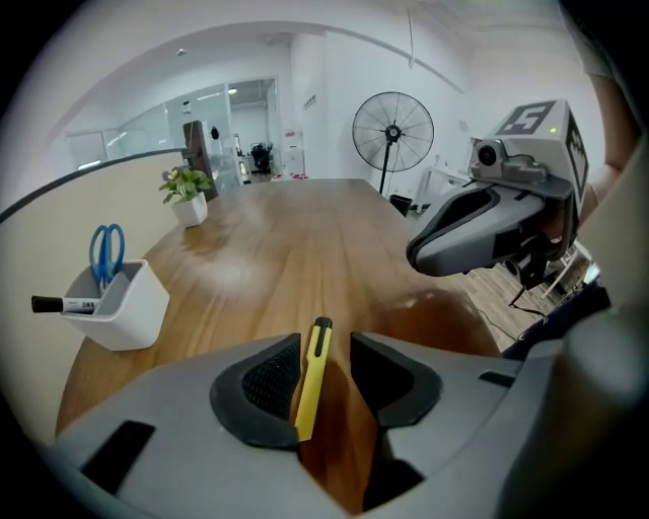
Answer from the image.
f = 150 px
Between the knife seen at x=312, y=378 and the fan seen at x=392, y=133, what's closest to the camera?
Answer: The knife.
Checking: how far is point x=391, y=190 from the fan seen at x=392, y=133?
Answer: 86.4 cm.
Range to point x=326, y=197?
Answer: 41.6 cm.
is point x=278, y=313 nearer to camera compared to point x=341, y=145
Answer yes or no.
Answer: Yes.
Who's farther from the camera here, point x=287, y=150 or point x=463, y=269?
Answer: Point x=287, y=150.
